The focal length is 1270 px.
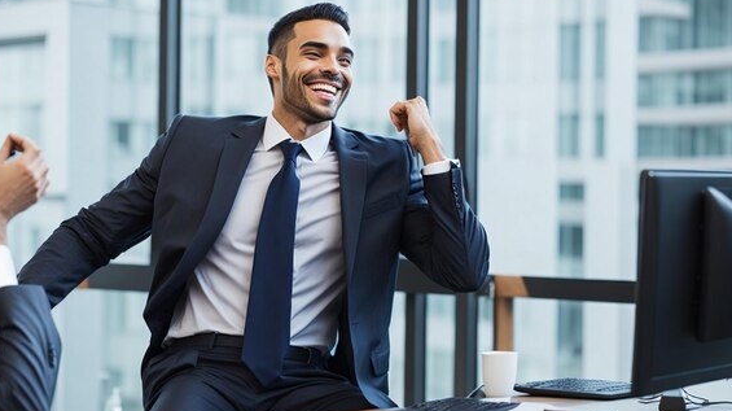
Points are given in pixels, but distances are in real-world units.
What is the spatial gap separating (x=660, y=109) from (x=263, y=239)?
5.25 feet

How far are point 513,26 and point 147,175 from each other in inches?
55.1

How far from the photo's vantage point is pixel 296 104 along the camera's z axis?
9.60ft

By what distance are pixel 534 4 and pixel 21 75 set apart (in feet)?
7.59

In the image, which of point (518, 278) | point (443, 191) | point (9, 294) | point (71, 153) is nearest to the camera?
point (9, 294)

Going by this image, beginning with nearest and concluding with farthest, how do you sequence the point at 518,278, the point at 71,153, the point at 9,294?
the point at 9,294
the point at 518,278
the point at 71,153

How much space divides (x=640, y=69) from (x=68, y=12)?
2.34 meters

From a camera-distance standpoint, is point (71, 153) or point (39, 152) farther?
point (71, 153)

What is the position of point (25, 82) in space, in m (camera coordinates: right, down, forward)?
(-1.38, -0.50, 5.18)

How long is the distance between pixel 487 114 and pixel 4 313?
2.12m

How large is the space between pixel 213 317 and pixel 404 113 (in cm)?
64

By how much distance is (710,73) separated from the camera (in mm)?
3713

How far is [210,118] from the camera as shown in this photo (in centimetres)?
302

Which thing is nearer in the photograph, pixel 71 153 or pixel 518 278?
pixel 518 278

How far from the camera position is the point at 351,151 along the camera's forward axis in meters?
2.93

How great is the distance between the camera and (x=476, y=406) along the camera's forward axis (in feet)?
7.16

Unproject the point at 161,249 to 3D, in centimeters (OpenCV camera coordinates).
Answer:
(-46, 10, 286)

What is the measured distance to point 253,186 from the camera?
2874 mm

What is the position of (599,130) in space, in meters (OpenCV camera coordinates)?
(0.72, -0.23, 3.92)

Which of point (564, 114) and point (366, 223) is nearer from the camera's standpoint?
point (366, 223)

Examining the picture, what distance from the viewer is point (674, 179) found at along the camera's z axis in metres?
1.94

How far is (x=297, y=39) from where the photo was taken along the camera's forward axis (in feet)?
9.77

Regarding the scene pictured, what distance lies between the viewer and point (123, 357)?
4.97 m
